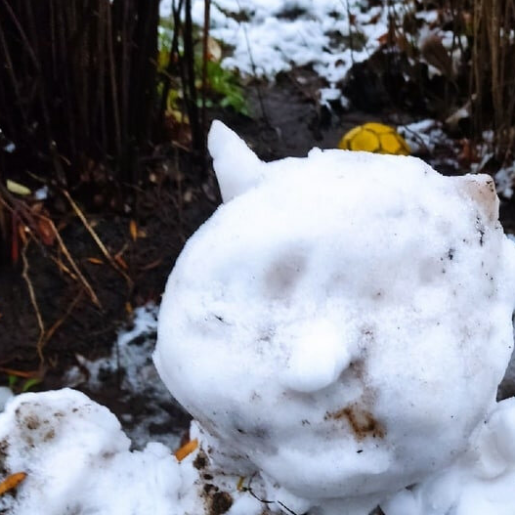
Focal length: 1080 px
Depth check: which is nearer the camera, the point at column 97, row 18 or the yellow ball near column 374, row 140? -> point at column 97, row 18
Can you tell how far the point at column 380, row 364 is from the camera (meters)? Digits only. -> 1.447
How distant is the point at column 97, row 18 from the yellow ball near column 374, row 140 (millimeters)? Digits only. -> 816
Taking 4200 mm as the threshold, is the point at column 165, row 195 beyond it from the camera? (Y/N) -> N
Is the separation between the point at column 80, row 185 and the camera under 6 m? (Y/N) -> Y
